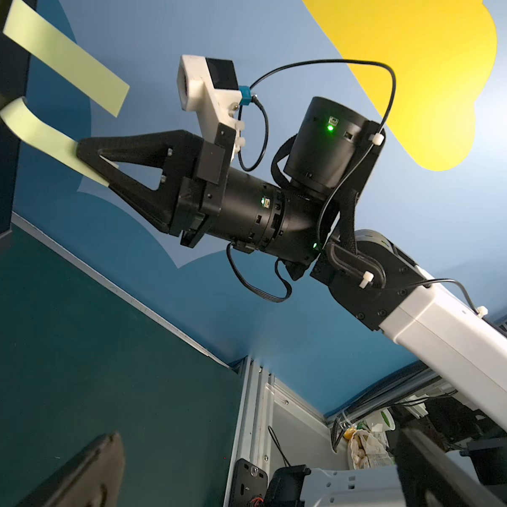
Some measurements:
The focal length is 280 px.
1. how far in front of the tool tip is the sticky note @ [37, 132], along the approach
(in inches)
Approximately 5.6 inches
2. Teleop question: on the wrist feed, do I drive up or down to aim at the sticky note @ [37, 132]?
Up
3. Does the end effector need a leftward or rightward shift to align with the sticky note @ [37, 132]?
Left
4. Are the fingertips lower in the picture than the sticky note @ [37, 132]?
Yes
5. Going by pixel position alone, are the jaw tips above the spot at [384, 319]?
No
